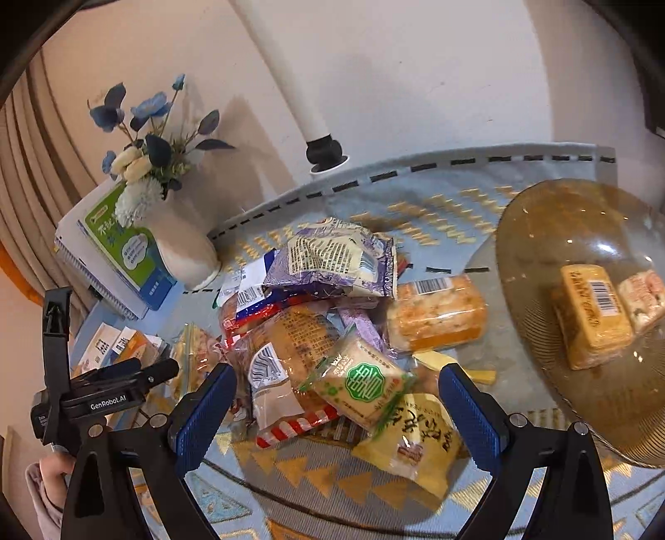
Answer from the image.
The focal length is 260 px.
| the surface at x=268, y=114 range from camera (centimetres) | 27 |
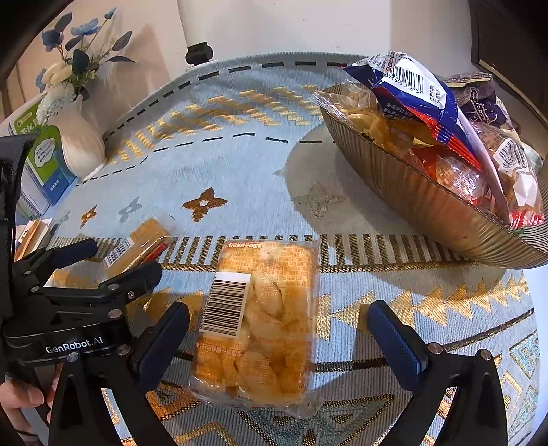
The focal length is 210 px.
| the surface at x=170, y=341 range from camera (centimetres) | 8 |
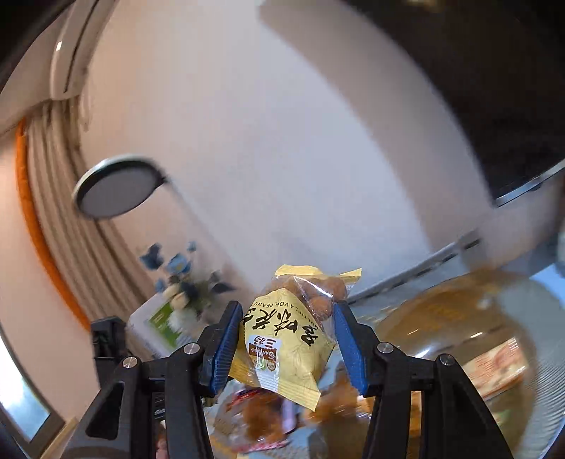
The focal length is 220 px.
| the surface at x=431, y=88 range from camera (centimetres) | 16 |
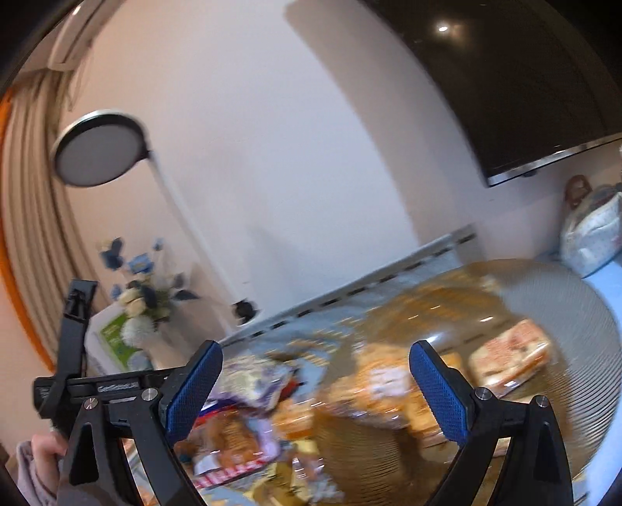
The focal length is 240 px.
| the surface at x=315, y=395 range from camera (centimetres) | 19 |
